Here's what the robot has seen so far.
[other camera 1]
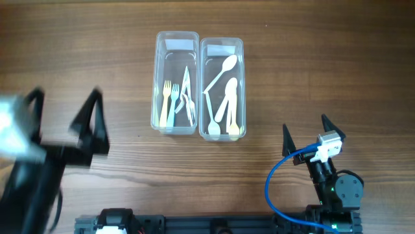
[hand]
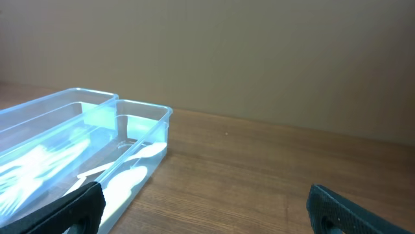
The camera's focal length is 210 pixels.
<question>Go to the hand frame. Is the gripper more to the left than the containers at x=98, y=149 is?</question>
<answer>No</answer>
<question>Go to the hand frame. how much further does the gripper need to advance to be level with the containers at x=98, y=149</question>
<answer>Roughly 0.292 m</answer>
